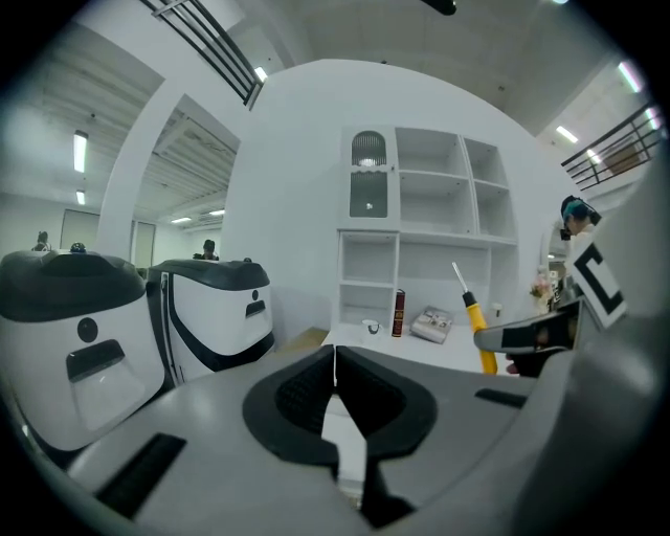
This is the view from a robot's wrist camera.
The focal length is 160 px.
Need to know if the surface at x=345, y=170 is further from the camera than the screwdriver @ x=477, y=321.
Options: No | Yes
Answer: Yes
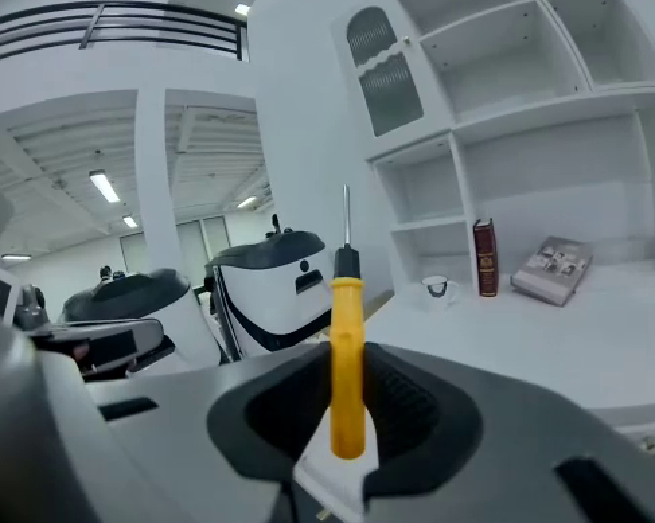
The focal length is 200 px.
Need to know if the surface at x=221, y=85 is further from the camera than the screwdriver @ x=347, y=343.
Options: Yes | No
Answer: Yes
